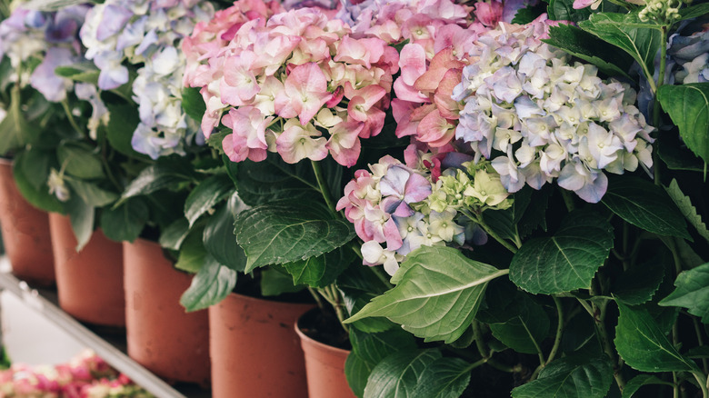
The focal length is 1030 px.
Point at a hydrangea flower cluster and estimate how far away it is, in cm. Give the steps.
Location: (548, 115)
Opposite edges: (466, 66), (650, 166)
Size in the image = √((650 − 466)² + (166 − 66)²) = 209 px
Actual size ≈ 13.4 cm
Depth = focal length × actual size / size in the image = 1030 × 13.4 / 209 = 66.0 cm
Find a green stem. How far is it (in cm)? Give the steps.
Location: (557, 330)
Opposite edges: (547, 364), (560, 300)
Size in the image = √((560 − 547)² + (364 − 300)²) = 65 px
Actual size ≈ 4.8 cm
Depth = focal length × actual size / size in the image = 1030 × 4.8 / 65 = 76.1 cm
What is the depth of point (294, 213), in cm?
77.9
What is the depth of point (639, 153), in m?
0.660
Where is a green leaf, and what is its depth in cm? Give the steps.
Location: (433, 293)
Opposite edges: (345, 323), (505, 270)
Size in the image = √((505 − 345)² + (323 − 270)²) = 169 px
Actual size ≈ 11.5 cm
Depth = focal length × actual size / size in the image = 1030 × 11.5 / 169 = 70.1 cm
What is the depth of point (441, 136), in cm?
70.8
